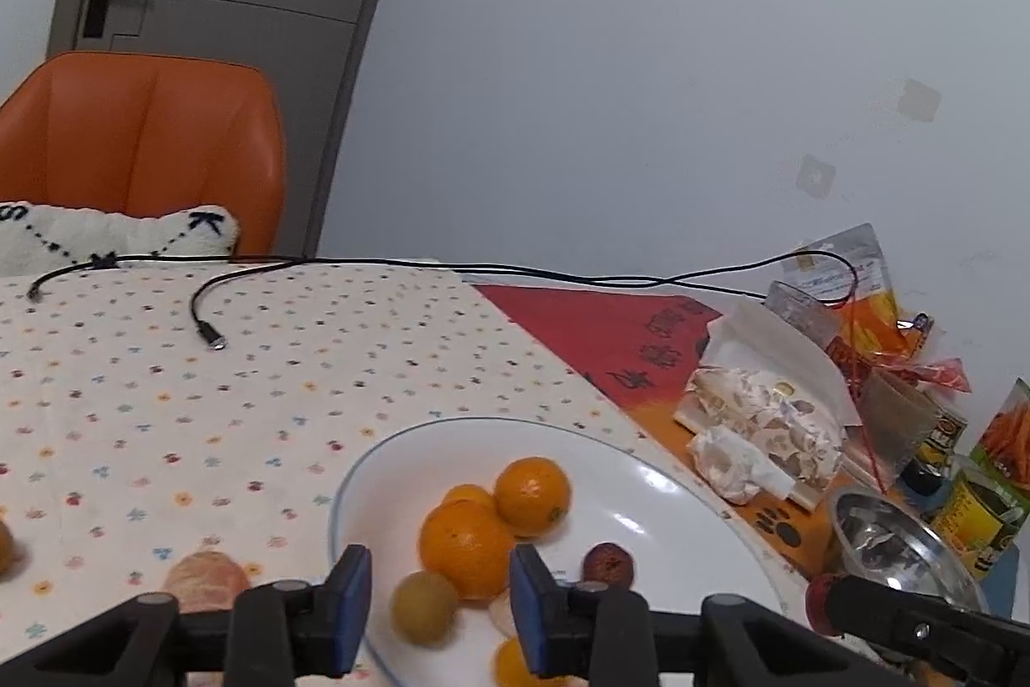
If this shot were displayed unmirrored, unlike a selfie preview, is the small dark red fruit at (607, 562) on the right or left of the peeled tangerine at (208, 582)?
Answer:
right
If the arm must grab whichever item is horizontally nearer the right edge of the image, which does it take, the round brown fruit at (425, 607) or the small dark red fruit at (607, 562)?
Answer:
the small dark red fruit
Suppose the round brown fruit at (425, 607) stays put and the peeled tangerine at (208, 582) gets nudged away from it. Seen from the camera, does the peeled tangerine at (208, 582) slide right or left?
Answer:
left
